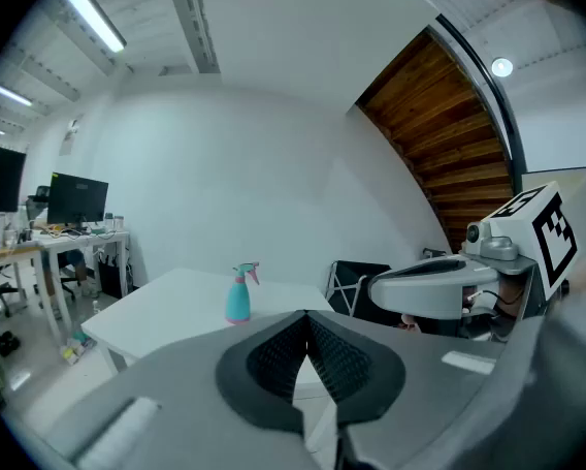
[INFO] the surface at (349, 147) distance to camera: 1.49 metres
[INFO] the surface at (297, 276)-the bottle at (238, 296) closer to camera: the bottle at (238, 296)
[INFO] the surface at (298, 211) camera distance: 1.46 metres
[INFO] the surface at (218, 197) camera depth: 1.36 metres
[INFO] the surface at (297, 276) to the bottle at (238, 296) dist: 1.11 metres
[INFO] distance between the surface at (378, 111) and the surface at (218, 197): 2.01 metres
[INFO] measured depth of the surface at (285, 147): 1.40 metres
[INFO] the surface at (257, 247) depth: 1.44 metres
